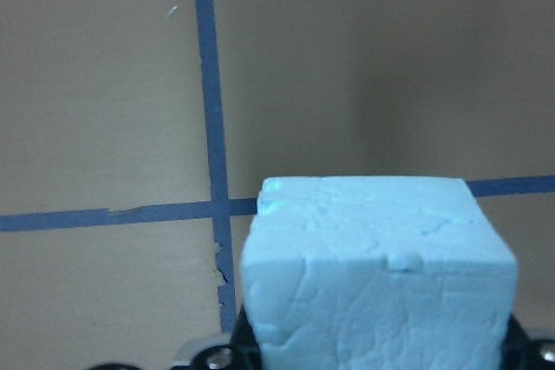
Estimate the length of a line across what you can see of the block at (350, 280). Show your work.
Real size ≈ 5.8 cm
Endpoints: (243, 280), (516, 280)
Size in the image = 516 - 243 = 273 px
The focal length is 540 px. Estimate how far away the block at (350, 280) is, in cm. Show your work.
Depth = focal length × real size / size in the image = 540 × 5.8 / 273 = 11.5 cm
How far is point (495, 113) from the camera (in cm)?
30.6
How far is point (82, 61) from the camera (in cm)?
29.9
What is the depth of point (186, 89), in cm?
30.2
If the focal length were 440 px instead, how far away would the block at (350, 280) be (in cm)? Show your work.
Depth = focal length × real size / size in the image = 440 × 5.8 / 273 = 9.3 cm
